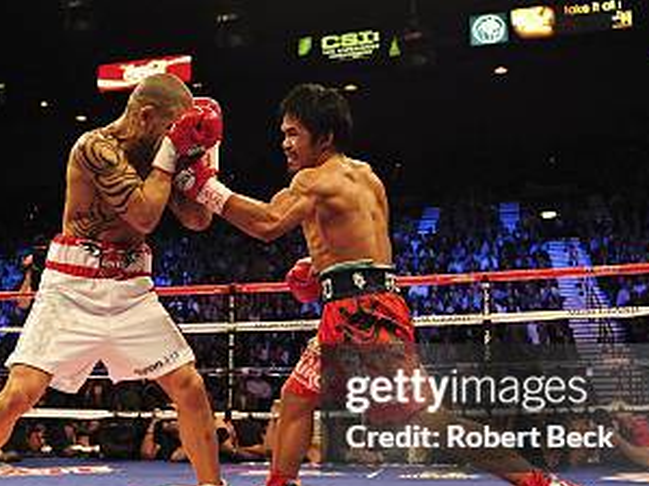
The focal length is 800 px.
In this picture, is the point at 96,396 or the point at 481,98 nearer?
the point at 96,396

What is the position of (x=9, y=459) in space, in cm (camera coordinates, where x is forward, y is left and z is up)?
(489, 201, -139)

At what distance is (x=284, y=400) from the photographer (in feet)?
8.35

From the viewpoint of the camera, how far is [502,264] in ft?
45.2

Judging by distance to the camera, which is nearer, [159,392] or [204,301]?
[159,392]

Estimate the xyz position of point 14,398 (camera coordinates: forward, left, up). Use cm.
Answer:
(209, 84, -43)

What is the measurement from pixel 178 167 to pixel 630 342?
373 inches

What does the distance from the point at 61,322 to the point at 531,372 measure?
15.5 ft

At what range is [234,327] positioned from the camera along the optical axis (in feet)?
16.2

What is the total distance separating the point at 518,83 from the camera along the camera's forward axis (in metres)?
14.3

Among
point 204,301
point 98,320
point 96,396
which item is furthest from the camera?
point 204,301

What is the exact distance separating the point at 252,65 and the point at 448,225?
4643 millimetres

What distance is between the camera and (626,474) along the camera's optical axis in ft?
15.2

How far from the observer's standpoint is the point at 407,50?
34.8 feet

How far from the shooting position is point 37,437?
557cm

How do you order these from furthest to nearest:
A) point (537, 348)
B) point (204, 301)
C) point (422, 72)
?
1. point (422, 72)
2. point (204, 301)
3. point (537, 348)

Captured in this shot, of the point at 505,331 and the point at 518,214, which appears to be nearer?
the point at 505,331

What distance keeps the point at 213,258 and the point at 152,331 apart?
12.6 metres

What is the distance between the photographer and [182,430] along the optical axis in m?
2.34

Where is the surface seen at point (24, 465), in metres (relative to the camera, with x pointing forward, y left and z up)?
(4.61, 1.80, -1.35)

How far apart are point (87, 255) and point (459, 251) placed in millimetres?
12256

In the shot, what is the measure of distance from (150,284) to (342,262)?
1.94 feet

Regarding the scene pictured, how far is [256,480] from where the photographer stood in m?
4.06
